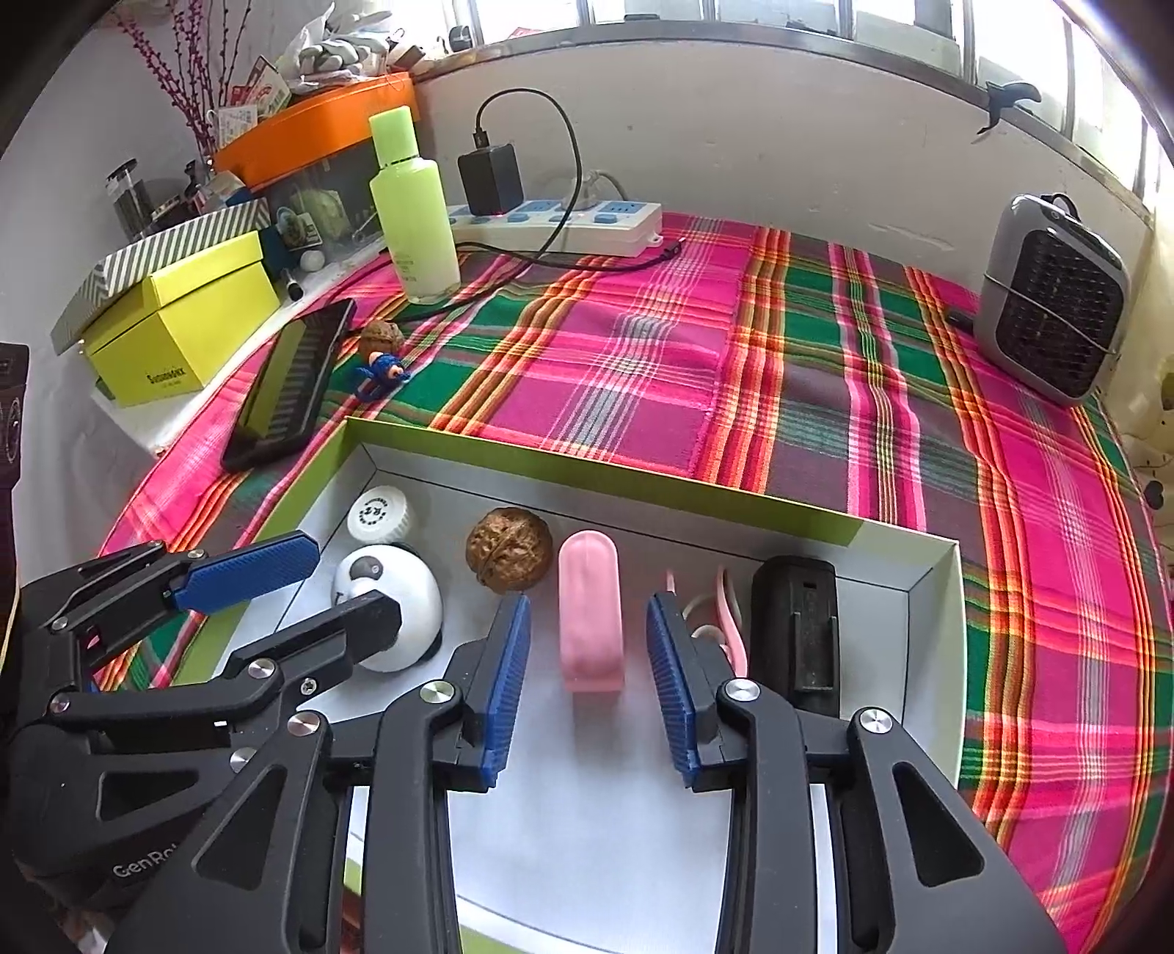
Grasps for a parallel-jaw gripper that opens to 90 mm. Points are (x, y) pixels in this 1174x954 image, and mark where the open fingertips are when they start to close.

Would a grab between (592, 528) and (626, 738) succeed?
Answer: No

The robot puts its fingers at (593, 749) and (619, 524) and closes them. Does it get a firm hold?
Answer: No

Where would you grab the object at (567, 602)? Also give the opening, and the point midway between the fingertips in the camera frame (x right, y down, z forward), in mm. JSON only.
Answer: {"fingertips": [[534, 627], [659, 622]], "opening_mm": 40, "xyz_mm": [4, 42, 139]}

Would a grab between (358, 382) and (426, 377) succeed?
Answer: Yes

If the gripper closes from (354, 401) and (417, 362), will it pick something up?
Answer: Yes

